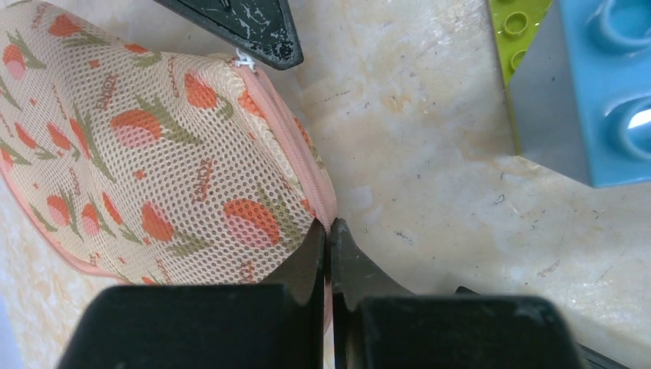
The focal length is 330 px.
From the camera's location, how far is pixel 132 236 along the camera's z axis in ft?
0.605

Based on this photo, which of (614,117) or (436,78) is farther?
(436,78)

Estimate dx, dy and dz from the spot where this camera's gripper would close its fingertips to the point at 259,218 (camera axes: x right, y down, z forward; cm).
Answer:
(-3.3, -0.4, 0.4)

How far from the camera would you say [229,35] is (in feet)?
0.429

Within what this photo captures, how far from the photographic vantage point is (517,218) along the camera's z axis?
159 millimetres

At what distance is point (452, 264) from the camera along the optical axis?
17.3 centimetres

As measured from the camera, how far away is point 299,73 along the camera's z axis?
197mm

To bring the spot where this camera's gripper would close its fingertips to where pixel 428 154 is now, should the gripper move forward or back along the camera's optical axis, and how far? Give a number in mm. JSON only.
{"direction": "forward", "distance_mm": 23}

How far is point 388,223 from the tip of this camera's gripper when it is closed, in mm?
48

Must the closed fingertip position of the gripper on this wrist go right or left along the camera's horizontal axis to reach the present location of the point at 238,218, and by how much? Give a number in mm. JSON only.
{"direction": "left", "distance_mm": 44}

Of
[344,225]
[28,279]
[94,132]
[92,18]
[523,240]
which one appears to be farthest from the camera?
[28,279]

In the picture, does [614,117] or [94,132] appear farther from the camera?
[94,132]

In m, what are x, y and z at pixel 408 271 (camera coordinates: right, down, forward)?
(0.043, 0.048, 0.183)

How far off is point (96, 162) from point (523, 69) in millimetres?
207

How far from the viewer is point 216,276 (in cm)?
16.7

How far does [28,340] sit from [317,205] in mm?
431

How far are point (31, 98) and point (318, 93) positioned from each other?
0.573ft

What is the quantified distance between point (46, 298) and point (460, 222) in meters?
0.412

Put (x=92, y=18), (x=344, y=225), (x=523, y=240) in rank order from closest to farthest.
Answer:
(x=344, y=225) → (x=523, y=240) → (x=92, y=18)

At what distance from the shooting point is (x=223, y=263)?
164mm

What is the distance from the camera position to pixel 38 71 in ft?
0.624

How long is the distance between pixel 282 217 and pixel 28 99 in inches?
7.18

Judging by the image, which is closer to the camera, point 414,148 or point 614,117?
point 614,117

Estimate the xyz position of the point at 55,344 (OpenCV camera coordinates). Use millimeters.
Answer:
(-288, 166, 343)

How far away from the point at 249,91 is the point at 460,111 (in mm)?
101

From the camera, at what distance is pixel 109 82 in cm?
17.8

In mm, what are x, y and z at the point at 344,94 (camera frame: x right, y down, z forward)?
(8, -51, 187)
